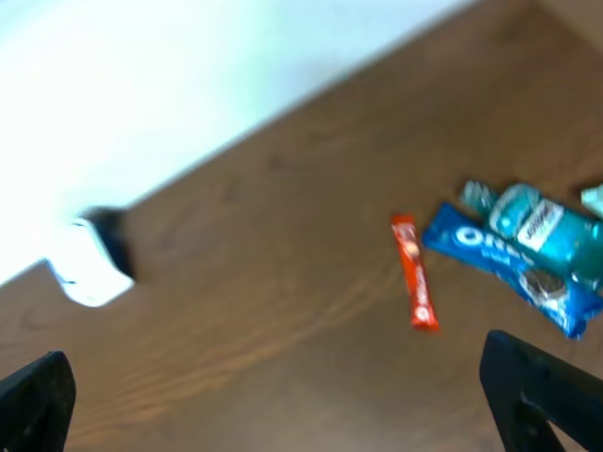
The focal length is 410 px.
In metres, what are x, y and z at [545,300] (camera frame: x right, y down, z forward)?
(0.269, 0.083, 0.475)

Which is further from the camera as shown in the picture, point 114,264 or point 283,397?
point 114,264

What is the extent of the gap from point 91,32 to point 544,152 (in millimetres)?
580

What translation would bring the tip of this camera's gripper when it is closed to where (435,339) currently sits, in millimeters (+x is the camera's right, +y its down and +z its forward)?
(172, 106, 424)

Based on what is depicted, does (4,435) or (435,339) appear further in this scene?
(435,339)

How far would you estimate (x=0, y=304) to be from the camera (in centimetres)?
72.0

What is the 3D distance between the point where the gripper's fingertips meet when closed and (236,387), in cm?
50.8

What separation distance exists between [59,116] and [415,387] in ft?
1.839

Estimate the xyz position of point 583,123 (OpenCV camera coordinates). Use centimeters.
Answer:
(36.6, -13.4, 56.3)

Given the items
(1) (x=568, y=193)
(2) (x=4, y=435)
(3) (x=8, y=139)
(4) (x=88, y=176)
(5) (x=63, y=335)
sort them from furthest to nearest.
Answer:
1. (5) (x=63, y=335)
2. (4) (x=88, y=176)
3. (1) (x=568, y=193)
4. (3) (x=8, y=139)
5. (2) (x=4, y=435)

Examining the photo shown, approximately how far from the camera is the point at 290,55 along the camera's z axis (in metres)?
0.586

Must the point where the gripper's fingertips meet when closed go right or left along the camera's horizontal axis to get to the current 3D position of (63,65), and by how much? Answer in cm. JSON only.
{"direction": "left", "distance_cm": 26.7}

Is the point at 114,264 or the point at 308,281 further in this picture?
the point at 114,264

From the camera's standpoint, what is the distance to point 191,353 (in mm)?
592

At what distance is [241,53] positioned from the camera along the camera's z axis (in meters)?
0.543

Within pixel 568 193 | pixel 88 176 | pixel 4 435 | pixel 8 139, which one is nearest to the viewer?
pixel 4 435

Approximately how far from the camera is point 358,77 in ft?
2.223

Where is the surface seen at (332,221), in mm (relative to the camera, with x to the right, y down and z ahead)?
(43, -6, 605)

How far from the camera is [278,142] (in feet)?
2.207

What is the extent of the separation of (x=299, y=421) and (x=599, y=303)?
1.219 feet

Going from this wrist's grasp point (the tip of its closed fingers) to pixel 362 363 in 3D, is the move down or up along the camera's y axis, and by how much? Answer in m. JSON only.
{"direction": "down", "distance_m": 0.141}

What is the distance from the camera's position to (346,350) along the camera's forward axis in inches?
21.25

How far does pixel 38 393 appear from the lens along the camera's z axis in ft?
0.252

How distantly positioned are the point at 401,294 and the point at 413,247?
6.4 centimetres

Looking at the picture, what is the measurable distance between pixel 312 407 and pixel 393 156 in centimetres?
36.8

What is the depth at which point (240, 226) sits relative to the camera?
64.0cm

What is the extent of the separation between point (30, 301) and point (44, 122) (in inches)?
15.06
